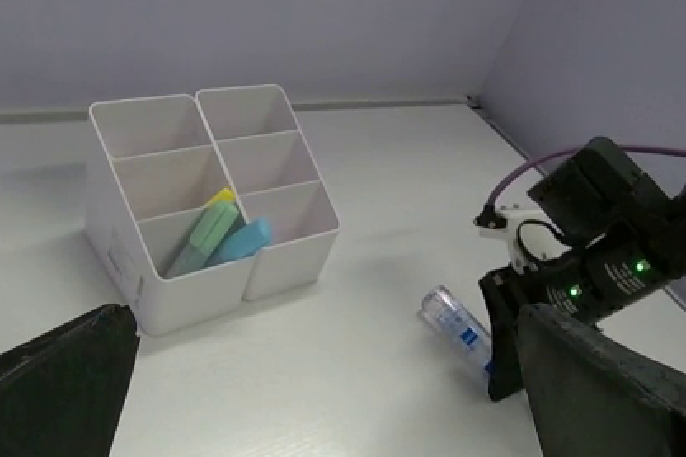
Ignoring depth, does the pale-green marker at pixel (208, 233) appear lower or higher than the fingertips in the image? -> higher
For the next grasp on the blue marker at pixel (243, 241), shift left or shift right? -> left
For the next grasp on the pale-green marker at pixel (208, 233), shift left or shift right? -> left
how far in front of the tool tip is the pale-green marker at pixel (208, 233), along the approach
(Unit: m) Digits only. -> 0.258
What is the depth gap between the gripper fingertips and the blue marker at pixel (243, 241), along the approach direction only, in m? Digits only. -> 0.255
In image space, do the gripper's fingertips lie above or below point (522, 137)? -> below
